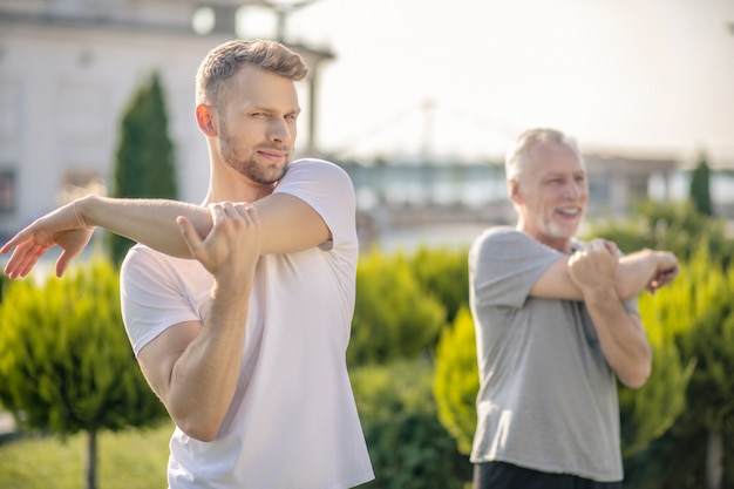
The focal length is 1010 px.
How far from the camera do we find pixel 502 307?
11.2 ft

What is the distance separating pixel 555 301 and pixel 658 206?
37.7ft

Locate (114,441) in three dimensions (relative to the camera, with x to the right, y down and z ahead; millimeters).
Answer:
(-2340, 1824, 9367)

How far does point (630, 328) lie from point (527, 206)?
1.85 ft

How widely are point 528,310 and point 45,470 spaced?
6.00m

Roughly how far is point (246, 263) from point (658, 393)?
366cm

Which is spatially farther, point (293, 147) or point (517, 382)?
point (517, 382)

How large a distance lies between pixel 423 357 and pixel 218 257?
27.2ft

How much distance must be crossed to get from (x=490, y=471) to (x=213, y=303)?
164 centimetres

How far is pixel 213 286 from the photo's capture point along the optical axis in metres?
2.04

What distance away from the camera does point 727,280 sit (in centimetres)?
647

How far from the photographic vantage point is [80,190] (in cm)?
3600

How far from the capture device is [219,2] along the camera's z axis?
40.8 metres

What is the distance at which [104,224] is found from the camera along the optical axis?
7.27ft

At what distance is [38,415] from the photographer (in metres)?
6.26

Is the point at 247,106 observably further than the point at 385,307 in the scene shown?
No

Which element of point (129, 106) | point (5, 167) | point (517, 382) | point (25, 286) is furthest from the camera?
point (5, 167)

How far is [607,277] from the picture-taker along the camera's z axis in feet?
10.4

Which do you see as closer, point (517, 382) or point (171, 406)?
point (171, 406)

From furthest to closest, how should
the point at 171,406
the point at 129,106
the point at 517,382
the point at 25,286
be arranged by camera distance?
the point at 129,106
the point at 25,286
the point at 517,382
the point at 171,406

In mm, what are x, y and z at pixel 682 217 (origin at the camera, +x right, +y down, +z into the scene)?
(4452, -380, 14250)

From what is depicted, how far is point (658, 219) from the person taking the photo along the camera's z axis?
14062 mm

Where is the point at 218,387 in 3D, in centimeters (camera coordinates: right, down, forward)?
(-30, 29, 207)
